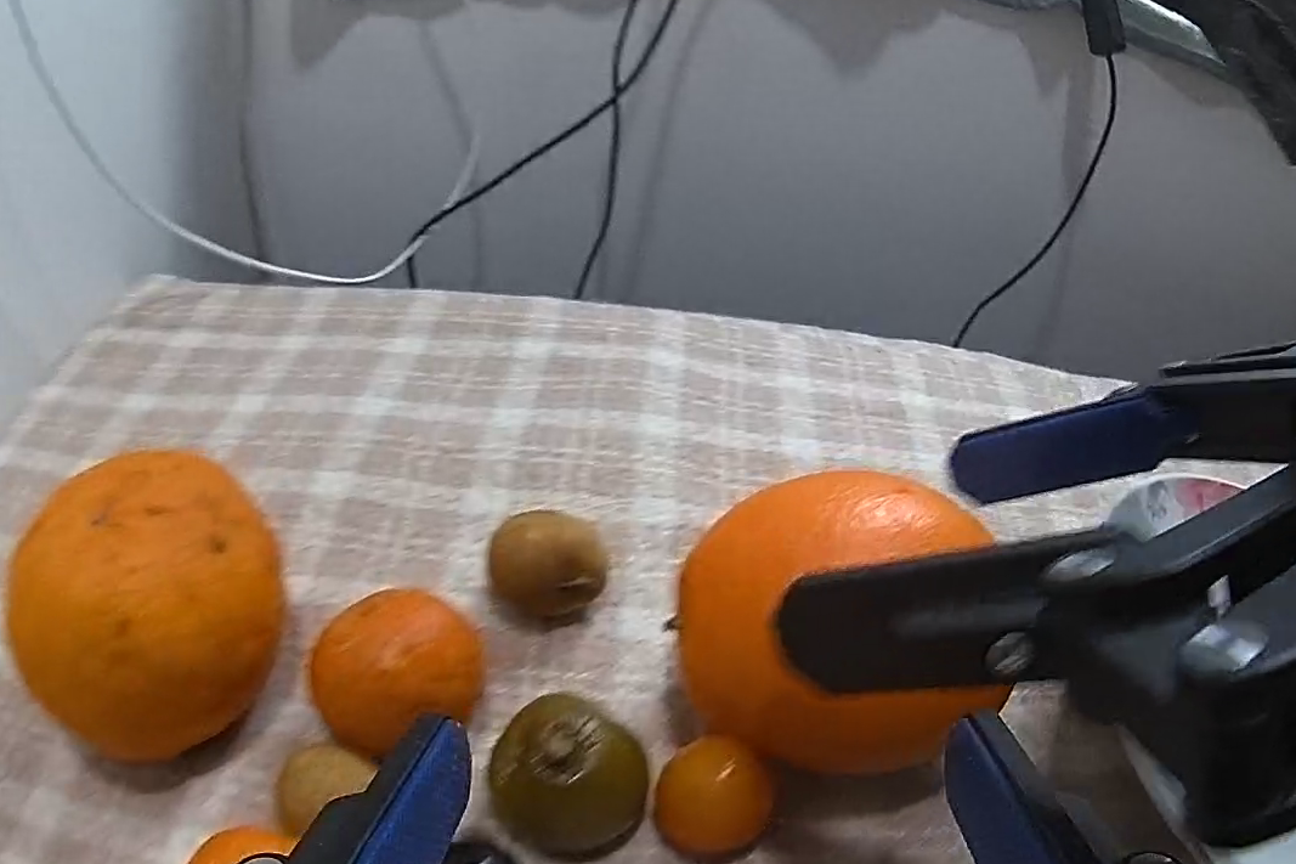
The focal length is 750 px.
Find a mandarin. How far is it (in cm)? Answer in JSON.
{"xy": [396, 666], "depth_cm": 13.7}
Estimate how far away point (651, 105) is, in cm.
37.6
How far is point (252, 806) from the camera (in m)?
0.134
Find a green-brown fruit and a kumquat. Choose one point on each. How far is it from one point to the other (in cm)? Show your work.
Green-brown fruit: pixel (566, 771), depth ≈ 13.3 cm
Kumquat: pixel (713, 797), depth ≈ 13.8 cm
Offset across the image ≈ 2.8 cm
Depth offset = 13.8 − 13.3 = 0.5 cm
Straight-line distance = √(offset across the image² + depth offset²) = √(2.8² + 0.5²) = 2.8 cm
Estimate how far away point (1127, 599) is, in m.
0.069
